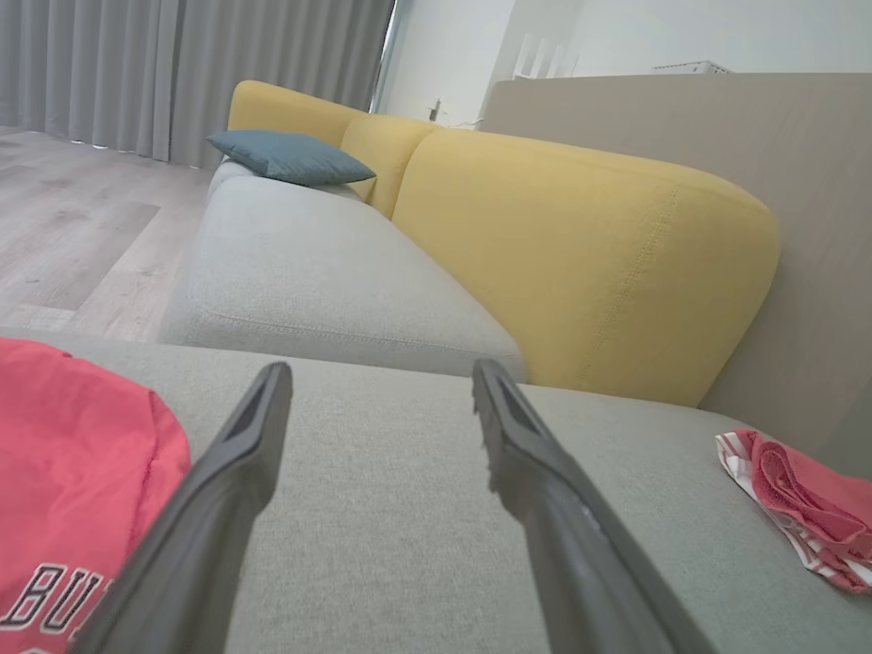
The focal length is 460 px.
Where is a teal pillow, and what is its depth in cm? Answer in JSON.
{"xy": [288, 157], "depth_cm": 160.5}
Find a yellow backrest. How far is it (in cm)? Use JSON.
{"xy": [611, 250], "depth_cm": 68.6}
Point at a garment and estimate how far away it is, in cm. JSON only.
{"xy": [858, 542], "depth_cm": 33.4}
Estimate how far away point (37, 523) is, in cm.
19.4
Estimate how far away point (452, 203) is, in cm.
121.6
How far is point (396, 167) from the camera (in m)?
1.702
